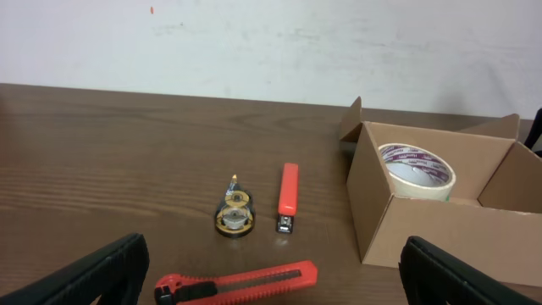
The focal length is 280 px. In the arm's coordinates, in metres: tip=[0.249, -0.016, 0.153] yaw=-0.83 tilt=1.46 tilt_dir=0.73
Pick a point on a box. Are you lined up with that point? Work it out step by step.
Box: at (483, 225)
Spot straight below the gripper: below the image
Offset right in the image: about 0.190 m
Offset up in the image: about 0.104 m
Image right, in the arm's axes = (cos(yaw), sin(yaw)) = (cos(-0.83), sin(-0.83)) = (0.675, -0.738)
Image up, in the arm's axes = (-sin(yaw), cos(yaw)) = (0.738, 0.675)
Move = offset right * image right + offset up * image up = 0.190 * (0.675, -0.738) + 0.104 * (0.738, 0.675) = (0.205, -0.070) m
New position = tip + move = (0.249, -0.016) + (0.205, -0.070) = (0.454, -0.086) m
Distance to move = sqrt(0.205^2 + (-0.070)^2) = 0.217 m
Lined up (within 0.02 m)? 0.217 >= 0.02, so no
